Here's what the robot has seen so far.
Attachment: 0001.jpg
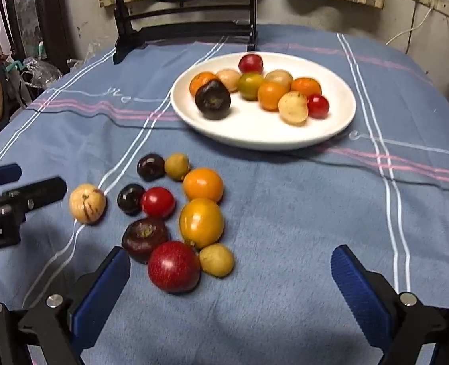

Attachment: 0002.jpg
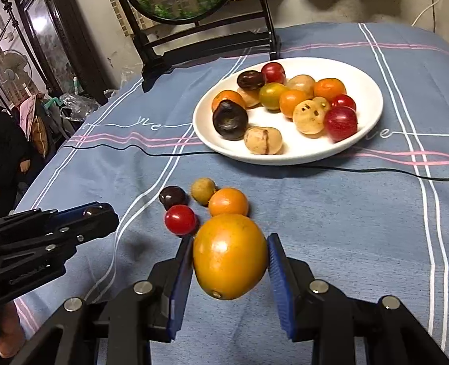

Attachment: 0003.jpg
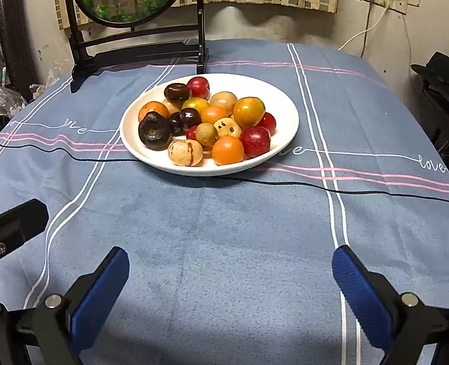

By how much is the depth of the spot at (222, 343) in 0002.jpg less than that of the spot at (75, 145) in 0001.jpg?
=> 5.7 inches.
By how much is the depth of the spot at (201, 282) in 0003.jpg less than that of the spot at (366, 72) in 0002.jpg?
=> 4.7 inches.
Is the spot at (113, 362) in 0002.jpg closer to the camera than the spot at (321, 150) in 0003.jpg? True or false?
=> True.
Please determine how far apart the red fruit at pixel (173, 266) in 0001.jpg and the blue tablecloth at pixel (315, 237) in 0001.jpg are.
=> 4.7 inches.
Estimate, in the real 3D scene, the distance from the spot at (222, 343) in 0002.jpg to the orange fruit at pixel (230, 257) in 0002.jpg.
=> 4.2 inches.
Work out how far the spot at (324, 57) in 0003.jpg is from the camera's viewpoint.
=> 21.0 inches.
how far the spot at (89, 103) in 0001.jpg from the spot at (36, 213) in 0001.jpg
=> 9.3 inches.
